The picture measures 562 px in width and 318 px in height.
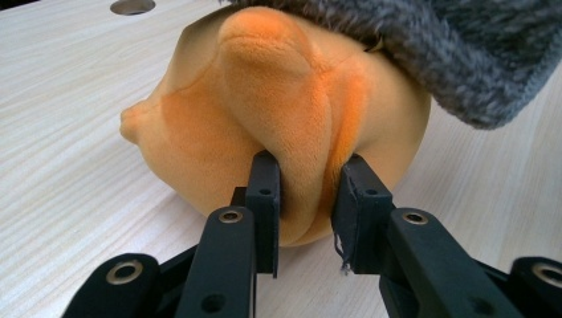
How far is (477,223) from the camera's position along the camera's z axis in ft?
0.56

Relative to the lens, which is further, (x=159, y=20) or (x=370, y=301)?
(x=159, y=20)

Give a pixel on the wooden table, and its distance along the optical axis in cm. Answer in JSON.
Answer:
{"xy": [60, 153], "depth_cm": 19.0}

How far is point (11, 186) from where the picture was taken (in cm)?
17.2

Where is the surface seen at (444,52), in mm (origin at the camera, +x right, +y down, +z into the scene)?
(56, -37, 98)

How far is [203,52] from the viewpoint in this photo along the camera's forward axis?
0.09m

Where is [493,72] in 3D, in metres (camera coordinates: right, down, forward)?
(0.074, -0.030, 0.099)

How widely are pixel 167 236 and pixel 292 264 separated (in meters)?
0.07

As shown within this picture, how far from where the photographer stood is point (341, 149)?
0.292 ft

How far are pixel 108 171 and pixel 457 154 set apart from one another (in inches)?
9.43

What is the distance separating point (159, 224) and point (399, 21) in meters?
0.15

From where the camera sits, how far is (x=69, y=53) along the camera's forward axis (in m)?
0.27

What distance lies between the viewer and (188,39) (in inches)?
3.58

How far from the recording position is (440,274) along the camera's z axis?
0.170 feet

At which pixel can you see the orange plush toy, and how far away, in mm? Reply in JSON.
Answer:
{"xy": [265, 113], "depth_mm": 79}

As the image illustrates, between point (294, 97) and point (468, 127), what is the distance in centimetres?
20.8

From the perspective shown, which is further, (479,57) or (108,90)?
(108,90)

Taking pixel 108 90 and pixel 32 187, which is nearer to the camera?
pixel 32 187

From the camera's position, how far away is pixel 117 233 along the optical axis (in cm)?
15.6
